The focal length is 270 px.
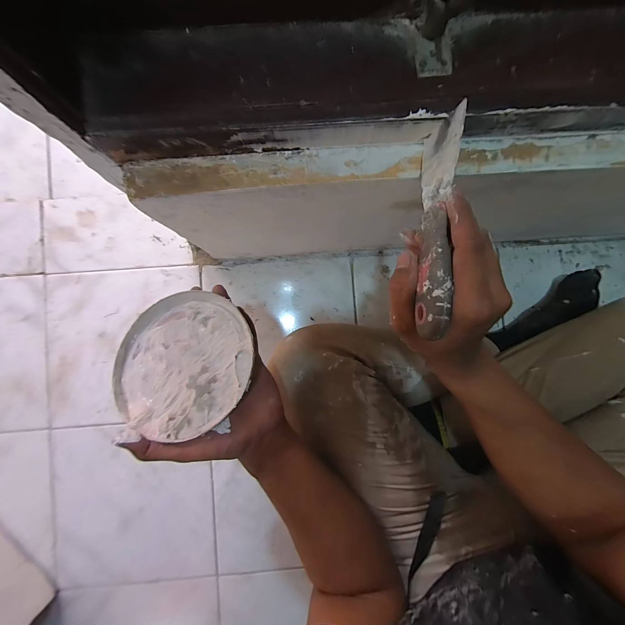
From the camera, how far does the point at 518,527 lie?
1.183 feet

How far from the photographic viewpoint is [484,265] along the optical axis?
206 mm

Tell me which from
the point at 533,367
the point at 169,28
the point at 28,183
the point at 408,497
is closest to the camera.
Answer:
the point at 169,28

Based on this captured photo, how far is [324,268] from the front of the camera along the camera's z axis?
0.561 m

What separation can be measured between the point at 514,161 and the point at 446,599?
0.448 m

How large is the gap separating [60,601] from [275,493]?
62.8cm

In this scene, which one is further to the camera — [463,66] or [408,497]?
[408,497]

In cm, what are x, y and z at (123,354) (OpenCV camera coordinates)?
(-21.0, 4.6, 30.2)

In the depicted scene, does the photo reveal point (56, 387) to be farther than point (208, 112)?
Yes

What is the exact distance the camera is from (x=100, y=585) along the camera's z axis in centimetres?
54.9

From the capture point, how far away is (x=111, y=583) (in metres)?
0.552

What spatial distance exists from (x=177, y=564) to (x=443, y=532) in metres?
0.536

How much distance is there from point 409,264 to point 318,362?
0.184 m

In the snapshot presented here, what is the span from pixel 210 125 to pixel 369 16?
0.163 m

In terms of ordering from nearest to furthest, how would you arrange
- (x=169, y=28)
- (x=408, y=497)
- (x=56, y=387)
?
(x=169, y=28)
(x=408, y=497)
(x=56, y=387)

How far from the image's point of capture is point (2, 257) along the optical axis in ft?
1.878

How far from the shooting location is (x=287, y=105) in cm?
22.7

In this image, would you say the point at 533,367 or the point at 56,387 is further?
the point at 56,387

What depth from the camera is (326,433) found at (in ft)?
1.149

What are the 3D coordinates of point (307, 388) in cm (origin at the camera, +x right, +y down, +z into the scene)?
(-0.7, 9.8, 35.0)

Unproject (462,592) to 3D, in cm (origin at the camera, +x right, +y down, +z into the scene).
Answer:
(14.9, 27.9, 27.1)

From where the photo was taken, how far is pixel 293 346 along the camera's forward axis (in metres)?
0.375

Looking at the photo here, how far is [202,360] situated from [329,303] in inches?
12.34
